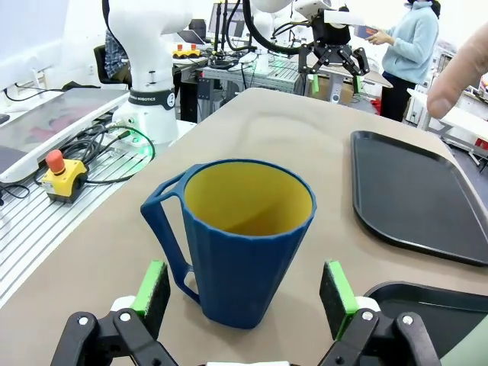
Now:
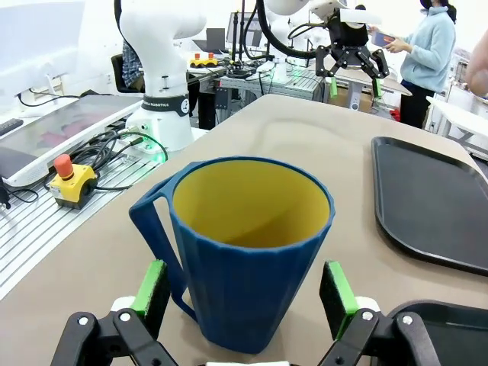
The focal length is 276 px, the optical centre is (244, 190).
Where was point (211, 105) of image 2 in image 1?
[193, 95]
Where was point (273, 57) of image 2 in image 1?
[255, 48]
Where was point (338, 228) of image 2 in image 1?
[319, 217]
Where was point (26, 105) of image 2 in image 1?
[12, 100]
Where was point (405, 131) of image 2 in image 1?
[384, 125]
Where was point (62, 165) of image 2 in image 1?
[54, 161]
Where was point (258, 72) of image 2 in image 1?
[241, 63]
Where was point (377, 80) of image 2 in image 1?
[358, 77]
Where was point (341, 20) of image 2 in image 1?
[325, 21]
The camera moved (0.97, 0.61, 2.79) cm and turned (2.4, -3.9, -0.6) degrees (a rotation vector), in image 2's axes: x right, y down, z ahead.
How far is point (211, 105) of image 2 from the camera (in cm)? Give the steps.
In image 1: (193, 95)
Lens distortion: too large to triangulate
Depth by eye ≈ 223.2 cm
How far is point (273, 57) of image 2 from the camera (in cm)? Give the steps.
In image 1: (255, 48)
Lens distortion: too large to triangulate
Depth by eye ≈ 157.4 cm
